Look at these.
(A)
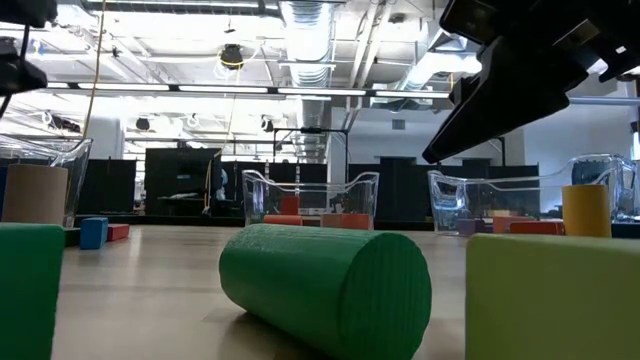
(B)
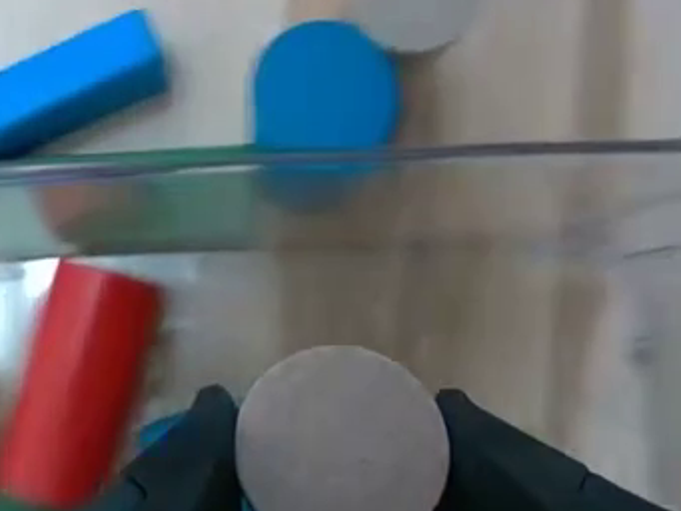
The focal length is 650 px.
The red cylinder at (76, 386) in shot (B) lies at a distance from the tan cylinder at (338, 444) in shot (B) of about 8.5 cm.
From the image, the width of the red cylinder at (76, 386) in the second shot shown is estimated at 2.7 cm.
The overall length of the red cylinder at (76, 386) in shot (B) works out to 5.8 cm.
